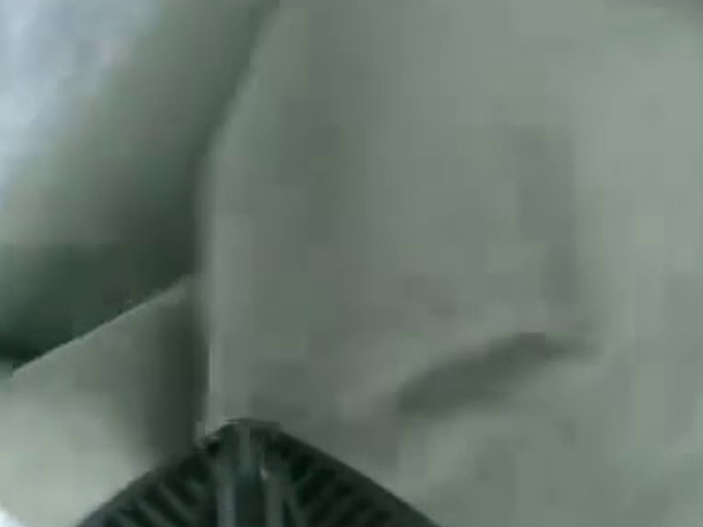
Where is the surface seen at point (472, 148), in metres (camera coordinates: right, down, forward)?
(0.019, -0.018, 0.135)

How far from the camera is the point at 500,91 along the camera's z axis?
13.3 centimetres

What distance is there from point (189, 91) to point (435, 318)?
5.7cm

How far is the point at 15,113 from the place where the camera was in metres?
0.146

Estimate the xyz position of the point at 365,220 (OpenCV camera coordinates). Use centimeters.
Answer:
(0.2, -0.7, 13.6)

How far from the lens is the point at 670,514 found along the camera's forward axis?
14.5cm

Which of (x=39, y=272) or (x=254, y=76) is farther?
(x=39, y=272)

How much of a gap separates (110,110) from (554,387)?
0.090 meters

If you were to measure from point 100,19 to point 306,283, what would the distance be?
5.7 cm

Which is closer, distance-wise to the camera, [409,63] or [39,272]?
[409,63]

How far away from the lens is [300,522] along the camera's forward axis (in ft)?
0.340

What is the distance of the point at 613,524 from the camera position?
146 millimetres

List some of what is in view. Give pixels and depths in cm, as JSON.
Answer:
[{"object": "olive shirt", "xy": [531, 230], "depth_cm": 13.7}]

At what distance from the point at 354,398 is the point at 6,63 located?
83 mm

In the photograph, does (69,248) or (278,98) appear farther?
(69,248)

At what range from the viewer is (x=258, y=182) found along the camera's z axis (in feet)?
0.438

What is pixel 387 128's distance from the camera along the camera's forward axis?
5.27 inches

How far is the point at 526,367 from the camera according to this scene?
0.467ft
